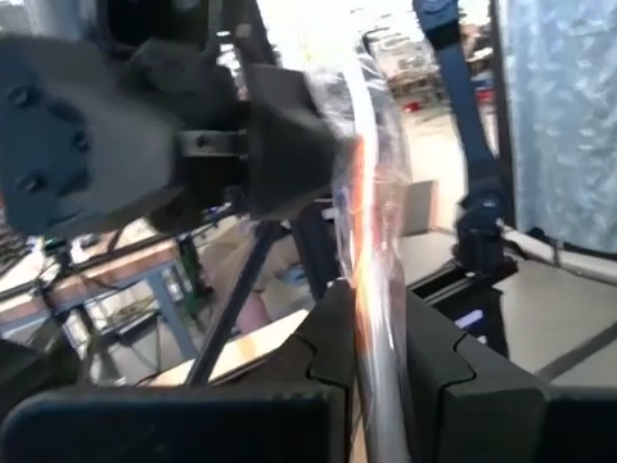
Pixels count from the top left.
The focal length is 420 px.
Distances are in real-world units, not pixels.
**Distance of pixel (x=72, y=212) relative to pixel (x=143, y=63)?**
6.3 cm

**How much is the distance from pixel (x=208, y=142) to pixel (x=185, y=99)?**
2.0 cm

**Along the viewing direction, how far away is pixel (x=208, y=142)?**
16.2 cm

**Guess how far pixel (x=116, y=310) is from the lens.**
260.1 cm

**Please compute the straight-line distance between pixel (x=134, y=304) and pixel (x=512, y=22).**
266.3 cm

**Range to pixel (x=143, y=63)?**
15.5 cm

